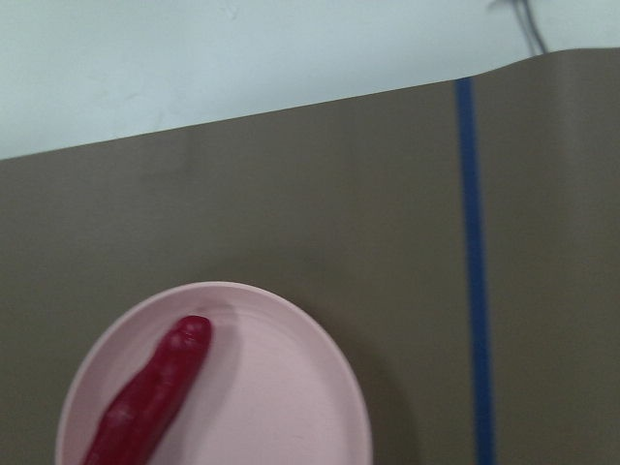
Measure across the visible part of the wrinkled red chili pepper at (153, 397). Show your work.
True size ≈ 3.4 cm
Endpoints: (129, 382), (176, 412)
Size in pixels = √((176 − 129)² + (412 − 382)²) = 56 px
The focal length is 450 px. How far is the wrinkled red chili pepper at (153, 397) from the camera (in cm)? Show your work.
Distance = focal length × true size ÷ size in pixels = 450 × 3.4 ÷ 56 = 27.3 cm
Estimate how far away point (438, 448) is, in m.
0.25
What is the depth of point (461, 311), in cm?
26.1
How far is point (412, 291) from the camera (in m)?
0.27
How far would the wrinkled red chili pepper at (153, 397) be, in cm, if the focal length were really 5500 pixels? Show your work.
Distance = focal length × true size ÷ size in pixels = 5500 × 3.4 ÷ 56 = 333.9 cm
